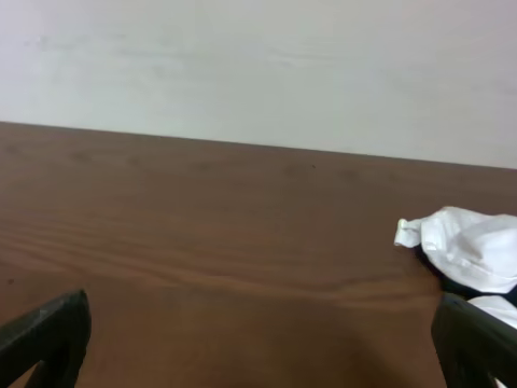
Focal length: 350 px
[request] what sideways move puts the gripper in line with the white cloth located at (487, 249), in inches? Roughly is fine. Return JSON. Count right as positive.
[reply] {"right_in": 8}
[request] Give the along-axis distance from the fingertip plane to the white cloth located at (487, 249). Measure in inches. Roughly is fine. Return JSON.
[reply] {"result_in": 7}
